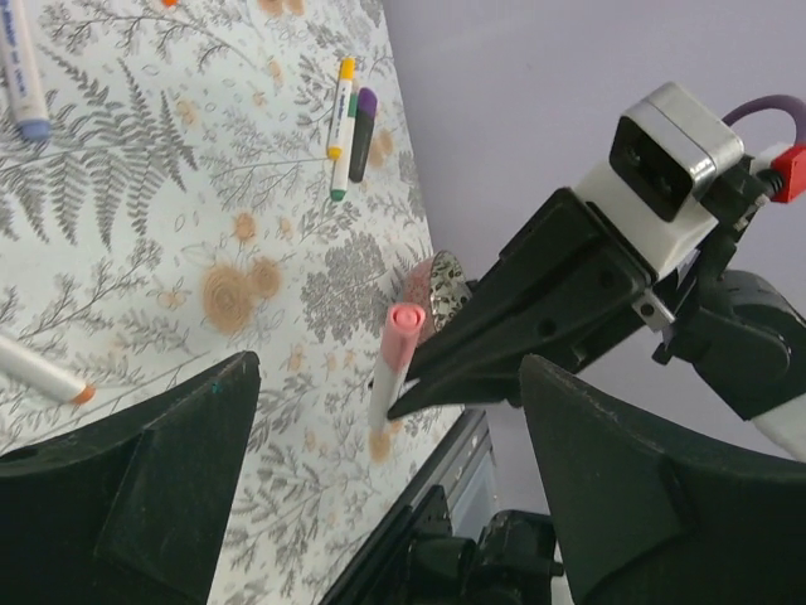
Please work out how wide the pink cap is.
My estimate is 1 cm.
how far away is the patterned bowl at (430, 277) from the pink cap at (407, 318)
Straight line: 33 cm.
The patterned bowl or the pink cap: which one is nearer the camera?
The pink cap, by the look of it.
